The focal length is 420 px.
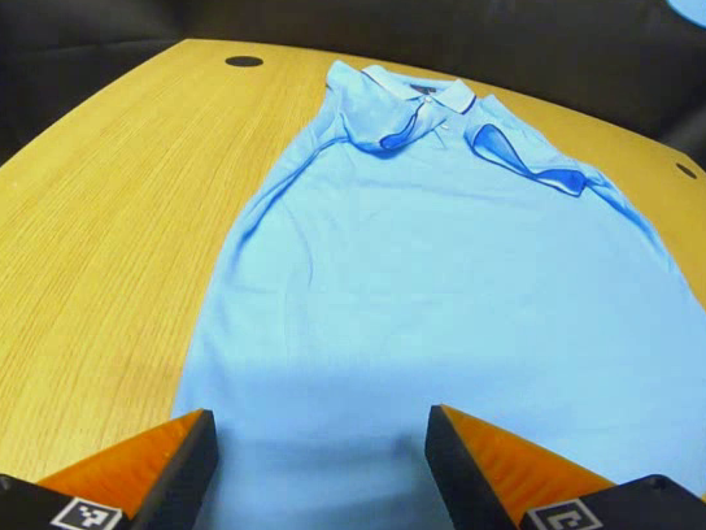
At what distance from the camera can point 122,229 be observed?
225 millimetres

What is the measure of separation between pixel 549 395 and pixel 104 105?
0.463 m

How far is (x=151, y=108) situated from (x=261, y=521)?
39.5 centimetres

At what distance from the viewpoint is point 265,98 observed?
1.329 ft

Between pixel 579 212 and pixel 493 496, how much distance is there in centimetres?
33.9

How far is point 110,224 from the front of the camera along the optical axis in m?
0.226

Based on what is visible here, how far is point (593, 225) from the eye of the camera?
1.108 feet

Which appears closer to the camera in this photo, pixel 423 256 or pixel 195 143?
pixel 423 256

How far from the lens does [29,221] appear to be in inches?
8.19

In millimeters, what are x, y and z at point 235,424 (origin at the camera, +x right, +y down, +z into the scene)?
(-49, 78, 161)

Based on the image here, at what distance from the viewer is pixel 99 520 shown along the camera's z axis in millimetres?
61

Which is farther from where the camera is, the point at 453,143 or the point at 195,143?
the point at 453,143

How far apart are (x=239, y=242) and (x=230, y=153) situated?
11.4 cm

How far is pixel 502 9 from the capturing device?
518mm

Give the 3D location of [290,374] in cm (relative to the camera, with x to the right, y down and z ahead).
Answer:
(-2.9, 5.8, 18.5)

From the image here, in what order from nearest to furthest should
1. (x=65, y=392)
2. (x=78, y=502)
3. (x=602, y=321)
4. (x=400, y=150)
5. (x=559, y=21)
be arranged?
(x=78, y=502)
(x=65, y=392)
(x=602, y=321)
(x=400, y=150)
(x=559, y=21)

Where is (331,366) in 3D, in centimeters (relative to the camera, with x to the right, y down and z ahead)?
(-1.0, 5.5, 19.2)

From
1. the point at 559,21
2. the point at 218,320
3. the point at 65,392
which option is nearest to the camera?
the point at 65,392

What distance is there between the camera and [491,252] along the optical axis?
28.0 centimetres

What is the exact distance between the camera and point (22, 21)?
15.45 inches

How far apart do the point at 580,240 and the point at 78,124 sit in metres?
0.463

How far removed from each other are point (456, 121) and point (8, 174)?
45.8cm
